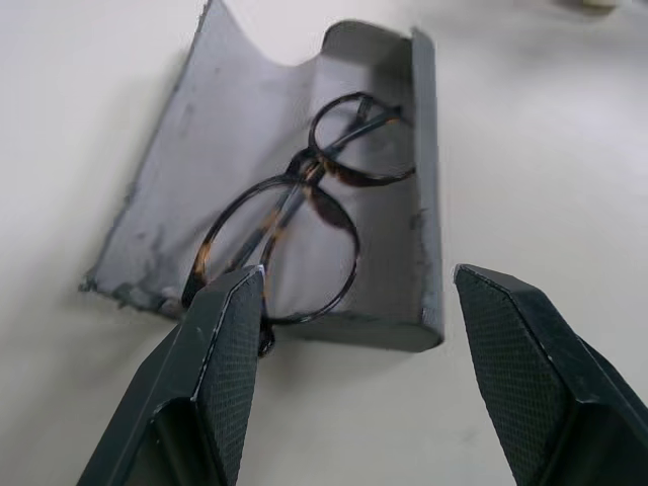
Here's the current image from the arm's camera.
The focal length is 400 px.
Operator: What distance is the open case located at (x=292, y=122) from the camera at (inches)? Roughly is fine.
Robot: About 8 in.
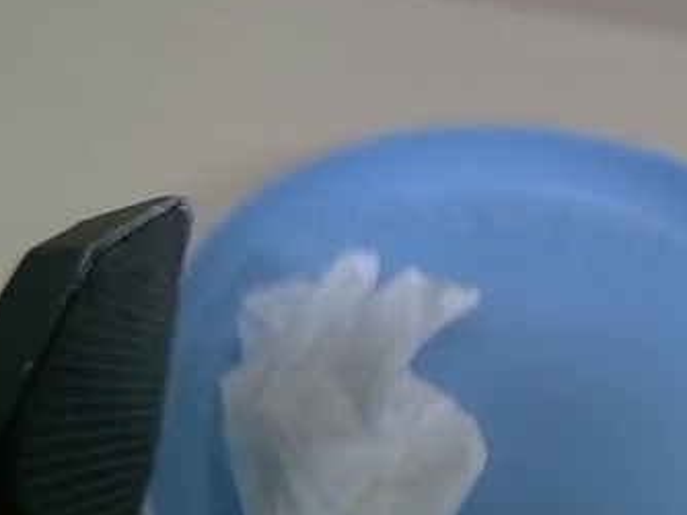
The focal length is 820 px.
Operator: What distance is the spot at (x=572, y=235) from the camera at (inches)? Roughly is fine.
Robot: About 10 in.
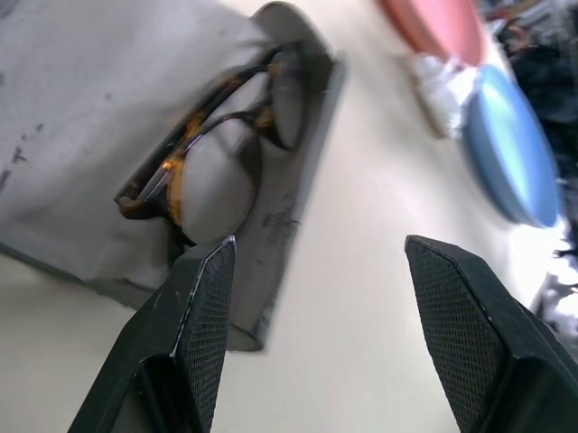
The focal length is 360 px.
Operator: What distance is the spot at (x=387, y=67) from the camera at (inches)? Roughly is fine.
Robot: About 13 in.
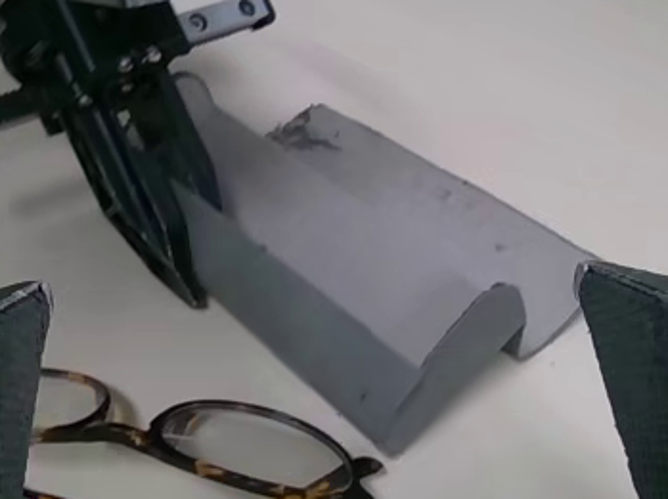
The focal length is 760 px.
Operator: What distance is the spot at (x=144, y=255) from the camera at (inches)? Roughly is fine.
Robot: About 10 in.
